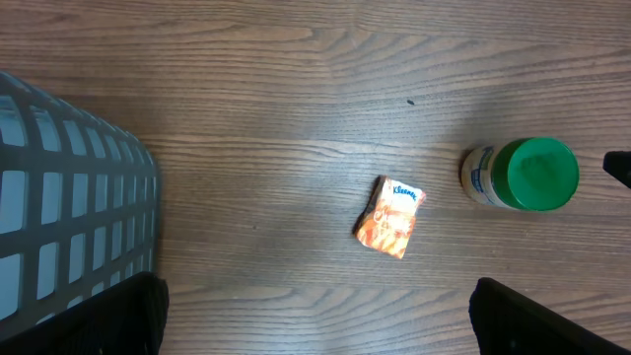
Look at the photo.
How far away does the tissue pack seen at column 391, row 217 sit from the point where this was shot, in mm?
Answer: 324
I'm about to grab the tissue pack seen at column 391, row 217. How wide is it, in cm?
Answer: 5.2
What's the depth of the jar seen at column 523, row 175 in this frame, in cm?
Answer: 27.6
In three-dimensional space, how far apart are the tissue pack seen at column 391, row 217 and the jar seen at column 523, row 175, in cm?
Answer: 12.1
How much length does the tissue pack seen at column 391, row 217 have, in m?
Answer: 0.073
